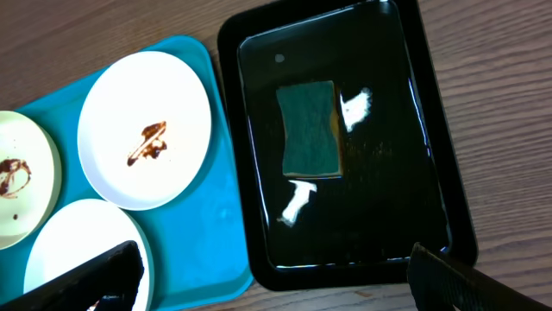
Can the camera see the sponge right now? yes
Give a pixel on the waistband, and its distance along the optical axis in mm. I don't see the waistband anywhere in the frame.
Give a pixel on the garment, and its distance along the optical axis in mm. I can't find the garment in this picture.
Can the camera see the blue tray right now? yes
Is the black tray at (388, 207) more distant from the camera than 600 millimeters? no
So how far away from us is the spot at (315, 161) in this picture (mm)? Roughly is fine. roughly 275 millimeters
